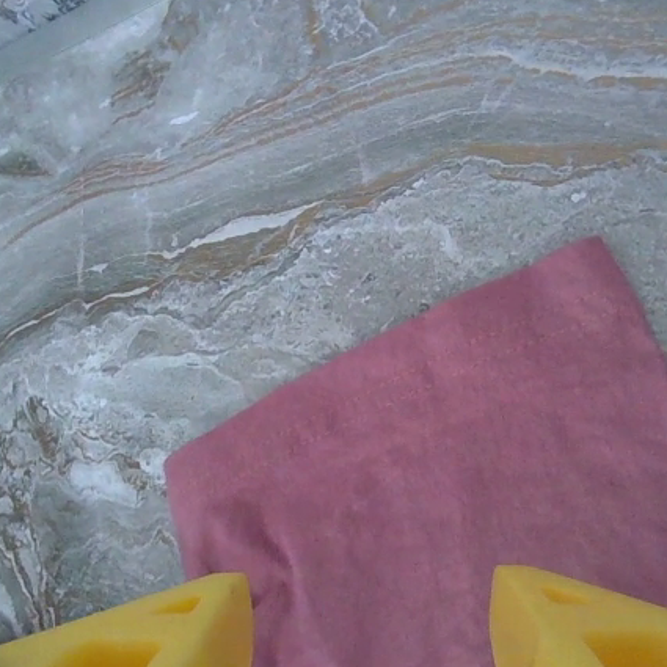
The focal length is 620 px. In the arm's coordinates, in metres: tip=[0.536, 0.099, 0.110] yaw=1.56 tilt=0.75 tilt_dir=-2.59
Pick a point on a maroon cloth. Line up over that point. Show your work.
Maroon cloth: pixel (513, 427)
Spot straight below the gripper: (510, 540)
Gap right in the picture ≈ 0.003 m
Gap up in the picture ≈ 0.031 m
Picture right, in the arm's axes = (cos(yaw), sin(yaw)) = (cos(1.56), sin(1.56)) = (0.011, 1.000)
Picture up, in the arm's axes = (-sin(yaw), cos(yaw)) = (-1.000, 0.011)
Move = gap right × picture right + gap up × picture up = 0.003 × (0.011, 1.000) + 0.031 × (-1.000, 0.011) = (-0.031, 0.003) m
New position = tip + move = (0.536, 0.099) + (-0.031, 0.003) = (0.505, 0.102) m
Distance to move = √((-0.031)² + 0.003²) = 0.031 m
Lined up before moving (within 0.02 m)? 0.031 ≥ 0.02, so no
